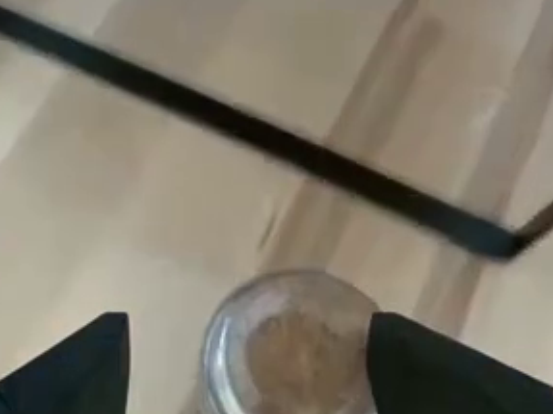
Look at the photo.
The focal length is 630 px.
Q1. The point at (407, 2) and the point at (536, 245): which is further from the camera? Answer in JSON.
A1. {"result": "point at (407, 2)"}

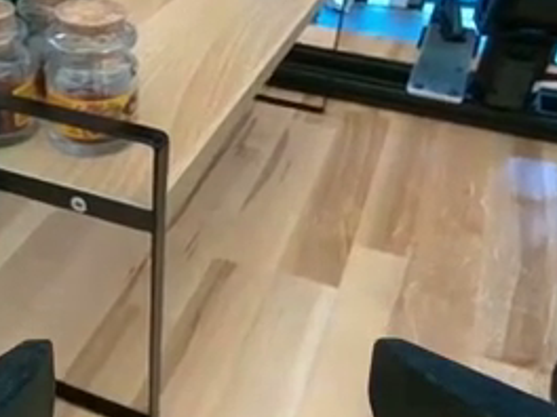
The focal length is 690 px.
Q2. The point at (473, 182) and the point at (123, 274): which is further from the camera? Answer in JSON.
A2. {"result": "point at (473, 182)"}

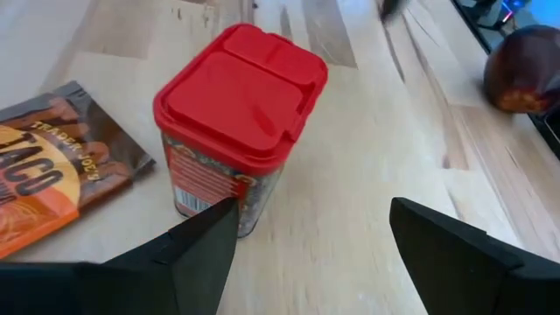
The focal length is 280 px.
Q3. The point at (80, 111) and the point at (392, 173): which is further from the camera? Answer in JSON.
A3. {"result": "point at (392, 173)"}

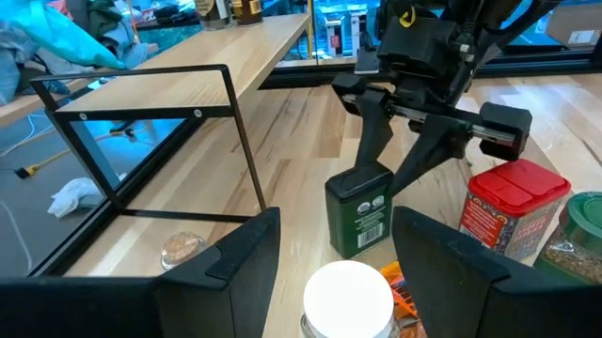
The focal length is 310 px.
Q4. The point at (309, 163) and the point at (280, 67): which is further from the camera? Answer in JSON.
A4. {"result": "point at (280, 67)"}

